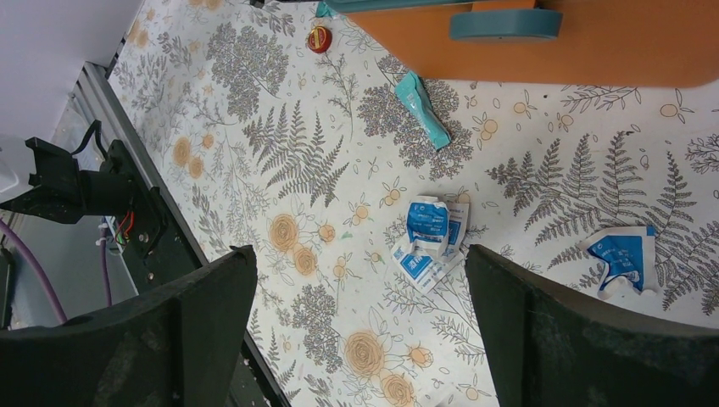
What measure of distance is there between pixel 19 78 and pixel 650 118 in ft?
2.914

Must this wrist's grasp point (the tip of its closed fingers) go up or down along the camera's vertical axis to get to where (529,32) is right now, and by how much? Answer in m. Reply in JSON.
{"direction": "up", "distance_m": 0.092}

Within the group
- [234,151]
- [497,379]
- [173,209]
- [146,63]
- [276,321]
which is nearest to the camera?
[497,379]

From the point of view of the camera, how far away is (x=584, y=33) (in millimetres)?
180

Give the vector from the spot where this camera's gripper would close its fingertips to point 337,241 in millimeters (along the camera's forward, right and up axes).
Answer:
(203, -23, -14)

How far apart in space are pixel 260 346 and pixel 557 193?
1.073 feet

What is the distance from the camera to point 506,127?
0.910 feet

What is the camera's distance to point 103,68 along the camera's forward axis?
67.3cm

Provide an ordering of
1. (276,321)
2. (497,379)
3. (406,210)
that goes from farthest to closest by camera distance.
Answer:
(276,321) > (406,210) > (497,379)

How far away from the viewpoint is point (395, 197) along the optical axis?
32.3cm

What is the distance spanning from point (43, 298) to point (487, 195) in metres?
0.845

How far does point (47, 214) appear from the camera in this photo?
440mm

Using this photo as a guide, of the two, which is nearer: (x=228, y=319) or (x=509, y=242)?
(x=228, y=319)

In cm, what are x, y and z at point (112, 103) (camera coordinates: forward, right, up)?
(60.0, -41.4, 17.2)

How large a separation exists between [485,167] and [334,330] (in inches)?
7.96

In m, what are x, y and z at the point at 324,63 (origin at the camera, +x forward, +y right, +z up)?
(0.372, -0.039, 0.147)

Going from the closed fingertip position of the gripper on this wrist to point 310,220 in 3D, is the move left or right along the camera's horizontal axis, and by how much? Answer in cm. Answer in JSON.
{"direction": "left", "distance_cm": 5.2}

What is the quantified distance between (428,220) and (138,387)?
24.1 centimetres

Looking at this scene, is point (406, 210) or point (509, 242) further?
point (406, 210)

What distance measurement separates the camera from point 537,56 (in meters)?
0.218

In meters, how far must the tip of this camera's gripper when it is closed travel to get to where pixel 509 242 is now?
0.165

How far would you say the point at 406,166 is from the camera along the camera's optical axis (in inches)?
12.55

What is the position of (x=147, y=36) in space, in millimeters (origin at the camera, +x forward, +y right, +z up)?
(556, -330, 263)

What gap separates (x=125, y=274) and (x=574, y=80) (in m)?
0.609

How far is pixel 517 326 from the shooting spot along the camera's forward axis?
3.93 inches

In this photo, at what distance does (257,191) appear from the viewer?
412mm

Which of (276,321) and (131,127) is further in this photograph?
(131,127)
